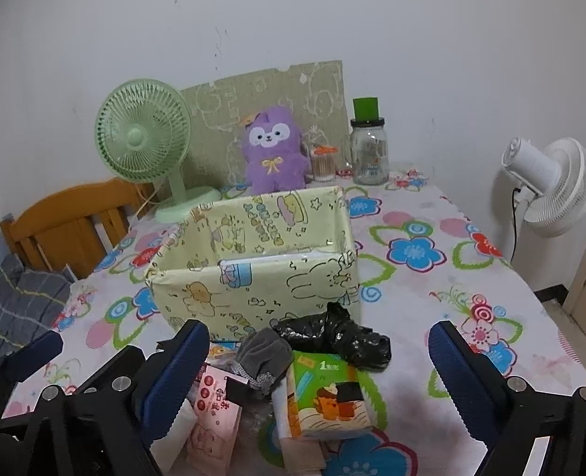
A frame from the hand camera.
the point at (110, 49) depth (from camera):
54.8 cm
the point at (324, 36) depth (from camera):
55.7 cm
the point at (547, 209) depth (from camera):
49.4 cm
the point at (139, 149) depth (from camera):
47.9 cm
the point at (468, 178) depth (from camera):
70.6 cm
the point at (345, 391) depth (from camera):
19.1 cm
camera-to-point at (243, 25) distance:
54.5 cm
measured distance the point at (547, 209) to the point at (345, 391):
68.7 cm
